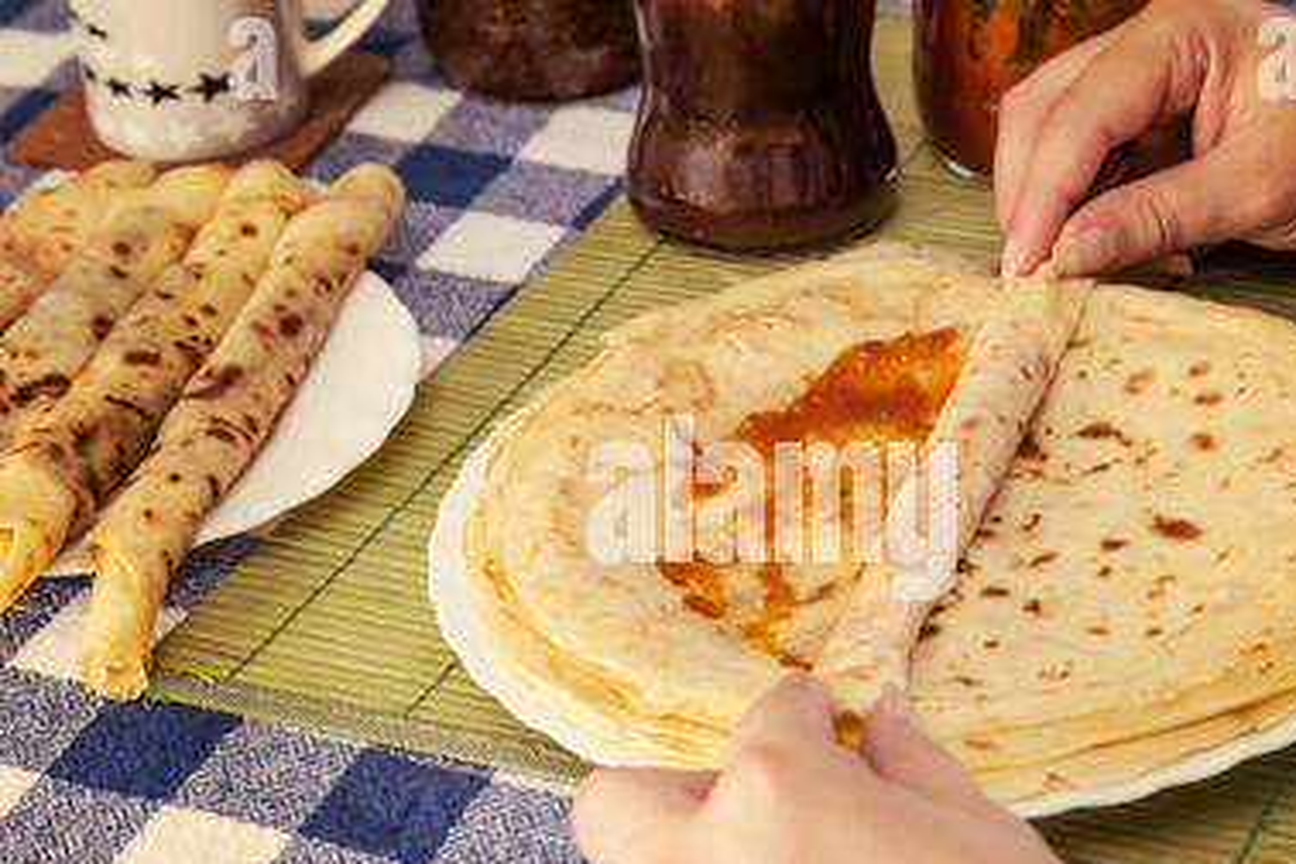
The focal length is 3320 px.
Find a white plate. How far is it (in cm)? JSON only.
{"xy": [608, 752], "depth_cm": 72.9}
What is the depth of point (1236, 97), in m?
0.919
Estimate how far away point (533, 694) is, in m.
0.747
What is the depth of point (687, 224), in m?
0.969
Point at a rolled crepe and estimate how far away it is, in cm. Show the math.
Position in the image: (224, 420)
Opposite edges: (87, 680), (375, 166)
Apparent span = sqrt((375 - 87)**2 + (680 - 166)**2) = 589 px
Physical span ~ 15.2 cm
Distance from the camera = focal length * physical span / apparent span = 3320 * 15.2 / 589 = 85.7 cm
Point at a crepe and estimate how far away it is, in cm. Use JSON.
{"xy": [1068, 560], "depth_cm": 77.2}
